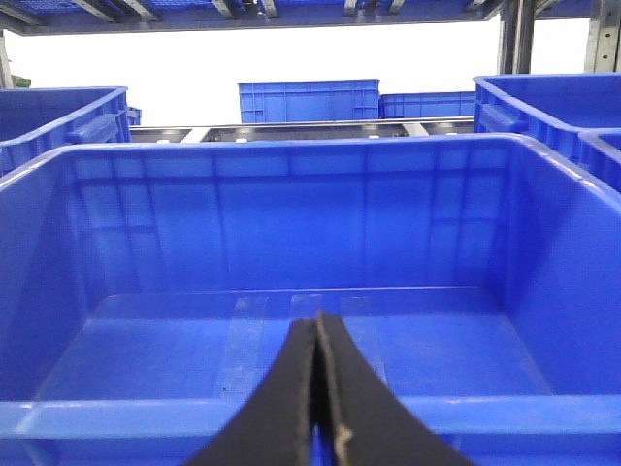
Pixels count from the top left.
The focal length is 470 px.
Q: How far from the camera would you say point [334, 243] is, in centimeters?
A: 45.7 cm.
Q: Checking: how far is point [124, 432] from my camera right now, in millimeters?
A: 163 mm.
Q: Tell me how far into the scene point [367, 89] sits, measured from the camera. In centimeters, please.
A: 130.0 cm.
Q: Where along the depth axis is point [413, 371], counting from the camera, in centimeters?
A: 38.0 cm.
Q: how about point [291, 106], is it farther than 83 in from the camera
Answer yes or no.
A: No.
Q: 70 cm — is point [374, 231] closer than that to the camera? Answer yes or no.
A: Yes.
